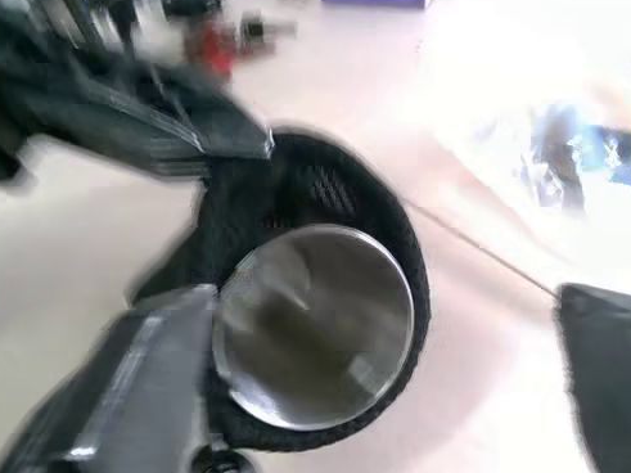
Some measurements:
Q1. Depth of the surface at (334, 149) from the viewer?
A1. Its depth is about 5.7 in.

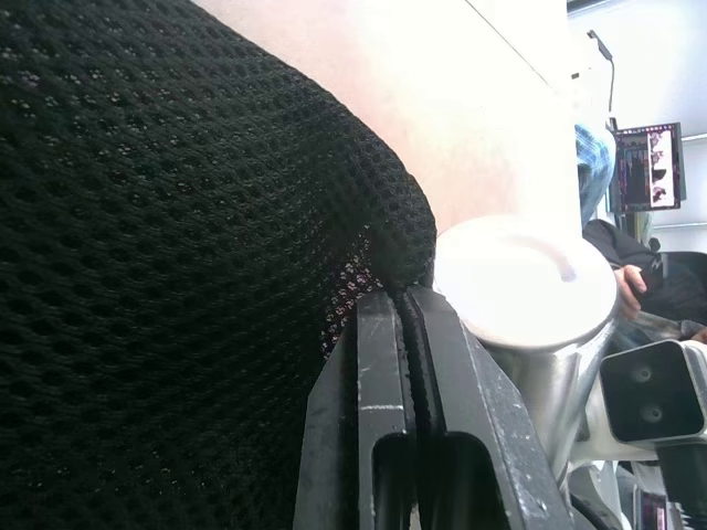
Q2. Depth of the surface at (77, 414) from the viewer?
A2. Its depth is about 2.6 in.

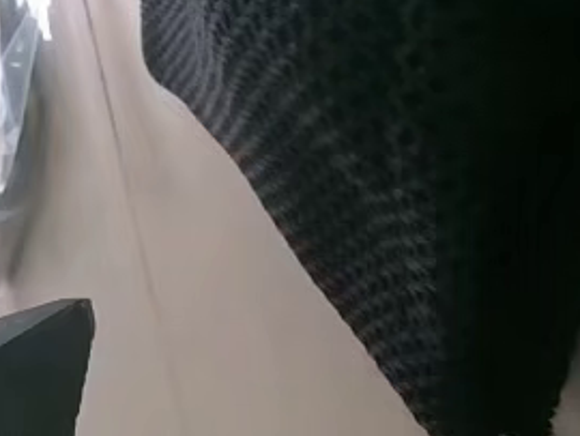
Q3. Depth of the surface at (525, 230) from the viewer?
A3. Its depth is about 3.6 in.

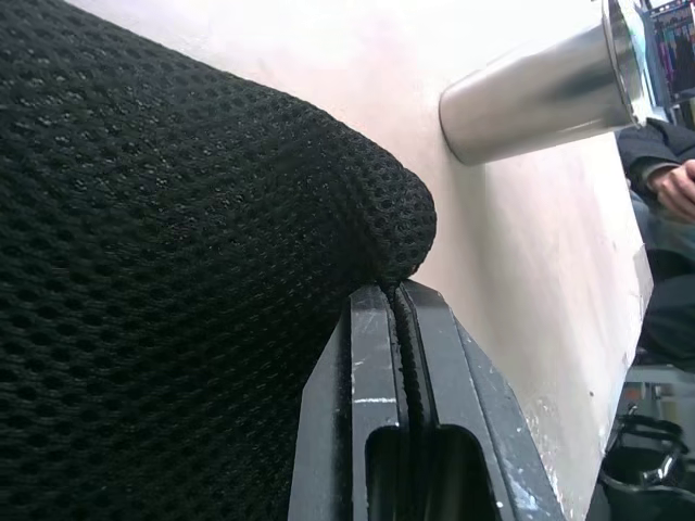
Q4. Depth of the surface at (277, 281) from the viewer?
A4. Its depth is about 3.6 in.

